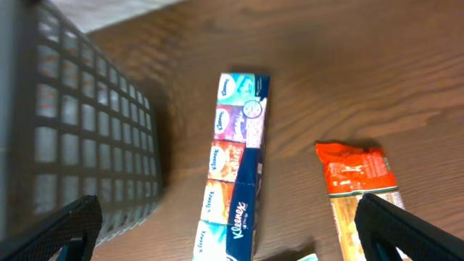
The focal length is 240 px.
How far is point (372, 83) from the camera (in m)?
0.358
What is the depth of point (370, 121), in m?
0.346
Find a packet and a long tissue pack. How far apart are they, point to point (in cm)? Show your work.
Packet: at (358, 173), depth: about 30.2 cm
Long tissue pack: at (226, 231), depth: about 30.0 cm
Difference in the image plane: about 18.6 cm
Depth difference = 30.2 - 30.0 = 0.2 cm
Straight-line distance = sqrt(difference in the image plane^2 + depth difference^2) = sqrt(18.6^2 + 0.2^2) = 18.6 cm
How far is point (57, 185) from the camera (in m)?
0.171
